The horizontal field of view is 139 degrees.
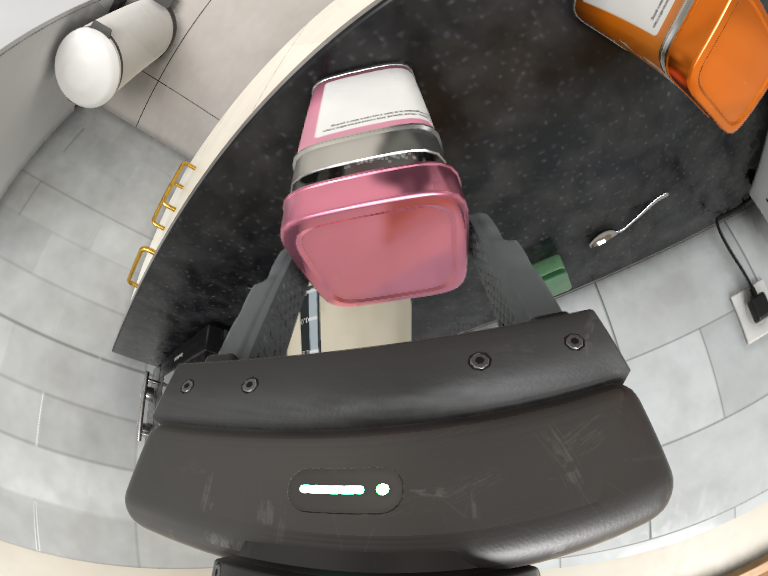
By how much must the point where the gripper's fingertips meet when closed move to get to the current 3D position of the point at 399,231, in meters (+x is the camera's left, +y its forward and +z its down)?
(-0.006, -0.028, -0.003)

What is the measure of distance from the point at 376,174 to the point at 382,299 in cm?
7.4

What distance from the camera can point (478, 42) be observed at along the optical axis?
0.164 m

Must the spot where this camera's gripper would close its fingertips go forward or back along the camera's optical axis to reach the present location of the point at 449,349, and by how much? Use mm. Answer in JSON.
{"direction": "back", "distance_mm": 88}

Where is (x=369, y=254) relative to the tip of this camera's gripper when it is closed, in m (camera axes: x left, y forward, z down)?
(0.006, -0.016, 0.005)

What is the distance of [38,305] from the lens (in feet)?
1.627

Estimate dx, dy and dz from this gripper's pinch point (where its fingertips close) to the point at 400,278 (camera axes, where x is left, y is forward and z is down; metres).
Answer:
(-0.008, 0.003, 0.015)

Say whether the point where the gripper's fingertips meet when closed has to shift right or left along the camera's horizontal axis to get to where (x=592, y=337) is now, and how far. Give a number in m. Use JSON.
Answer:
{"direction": "right", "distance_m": 0.043}

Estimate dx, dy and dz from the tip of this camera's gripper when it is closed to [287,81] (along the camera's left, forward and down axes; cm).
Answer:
(6.9, 3.3, -12.7)

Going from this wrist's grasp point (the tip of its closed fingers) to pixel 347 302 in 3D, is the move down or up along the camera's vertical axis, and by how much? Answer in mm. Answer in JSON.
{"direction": "down", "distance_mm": 28}

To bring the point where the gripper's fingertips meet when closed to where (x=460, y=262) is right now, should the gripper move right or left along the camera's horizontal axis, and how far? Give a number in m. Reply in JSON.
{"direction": "right", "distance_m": 0.036}

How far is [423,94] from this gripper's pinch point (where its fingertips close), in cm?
13.6

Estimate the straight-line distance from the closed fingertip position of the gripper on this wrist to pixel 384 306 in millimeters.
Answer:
174

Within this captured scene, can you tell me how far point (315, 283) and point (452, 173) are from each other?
3.21 inches

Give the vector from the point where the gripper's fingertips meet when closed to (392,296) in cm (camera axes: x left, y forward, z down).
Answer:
(-0.4, 1.7, 2.4)

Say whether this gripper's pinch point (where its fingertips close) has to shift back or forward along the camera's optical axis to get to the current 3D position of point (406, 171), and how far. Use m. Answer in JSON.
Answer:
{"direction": "back", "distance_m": 0.039}

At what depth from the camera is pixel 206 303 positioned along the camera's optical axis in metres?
0.442

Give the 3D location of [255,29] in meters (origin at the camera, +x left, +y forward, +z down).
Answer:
(0.412, 0.714, -0.829)

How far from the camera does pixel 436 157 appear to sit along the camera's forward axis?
0.162m

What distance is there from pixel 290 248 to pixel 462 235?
2.80 inches
